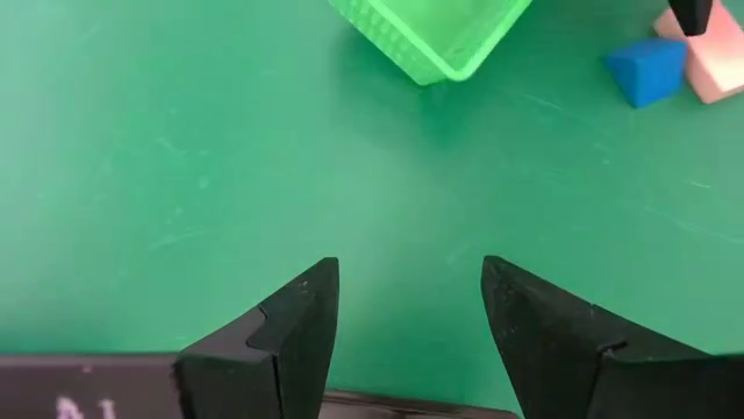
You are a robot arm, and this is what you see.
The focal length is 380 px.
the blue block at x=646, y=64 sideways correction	Right: 0.139m.
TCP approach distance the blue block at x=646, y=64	0.125m.
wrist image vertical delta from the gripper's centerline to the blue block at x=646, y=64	Up: 0.062m.
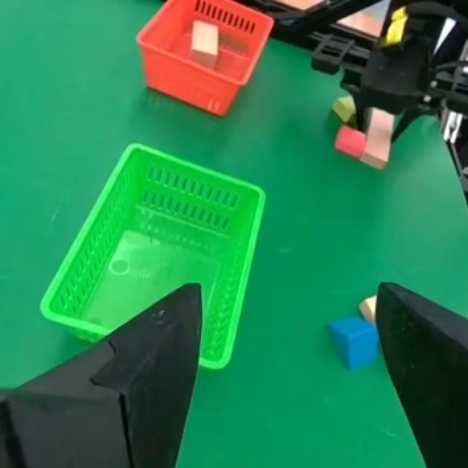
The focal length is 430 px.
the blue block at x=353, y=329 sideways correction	Right: 0.071m.
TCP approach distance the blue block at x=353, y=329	0.195m.
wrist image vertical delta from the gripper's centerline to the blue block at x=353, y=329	Down: 0.131m.
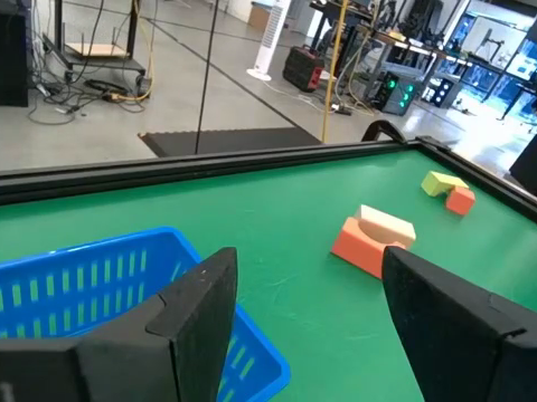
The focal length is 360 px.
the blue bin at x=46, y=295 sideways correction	Left: 0.128m.
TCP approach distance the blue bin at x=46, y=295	0.061m.
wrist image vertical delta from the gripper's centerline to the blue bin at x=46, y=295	Down: 0.052m.
